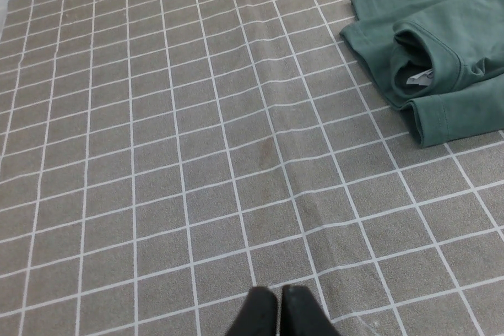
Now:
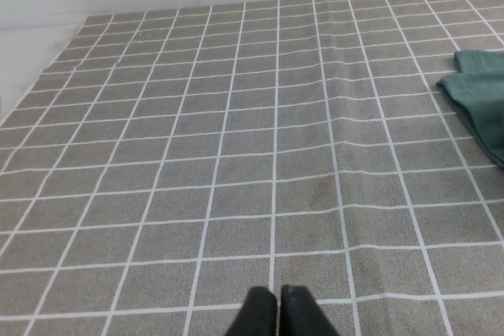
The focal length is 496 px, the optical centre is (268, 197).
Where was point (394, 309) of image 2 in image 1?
[331, 235]
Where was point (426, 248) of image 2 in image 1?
[347, 185]
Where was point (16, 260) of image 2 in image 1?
[45, 255]
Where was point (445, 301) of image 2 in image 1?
[363, 222]
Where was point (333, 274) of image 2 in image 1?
[286, 218]
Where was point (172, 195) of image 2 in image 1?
[150, 177]
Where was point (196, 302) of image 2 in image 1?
[194, 259]
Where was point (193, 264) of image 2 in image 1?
[183, 231]
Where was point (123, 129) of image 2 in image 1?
[87, 122]
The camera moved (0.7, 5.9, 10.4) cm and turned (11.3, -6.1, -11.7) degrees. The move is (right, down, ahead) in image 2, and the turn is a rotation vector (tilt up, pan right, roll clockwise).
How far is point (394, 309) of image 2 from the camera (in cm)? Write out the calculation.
Same point in image 1: (331, 235)
Lens distortion: small
Corrected for the turn = (331, 235) rotated by (-11.3, 6.1, 11.7) degrees = (369, 356)
Parallax in y = 356 − 309 = 47 px
Pixels from centre = 356 − 197 = 159 px
Depth = (focal length × move down − pixels from centre × move ahead) / parallax = (496 × 5.9 − 159 × 10.4) / 47 = (2926.4 − 1653.6) / 47 = 1272.8 / 47 = 27.1 cm
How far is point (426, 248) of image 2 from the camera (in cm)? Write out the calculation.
Same point in image 1: (347, 185)
Lens distortion: small
Corrected for the turn = (347, 185) rotated by (-11.3, 6.1, 11.7) degrees = (395, 307)
Parallax in y = 307 − 248 = 59 px
Pixels from centre = 307 − 197 = 110 px
Depth = (focal length × move down − pixels from centre × move ahead) / parallax = (496 × 5.9 − 110 × 10.4) / 59 = (2926.4 − 1144) / 59 = 1782.4 / 59 = 30.2 cm
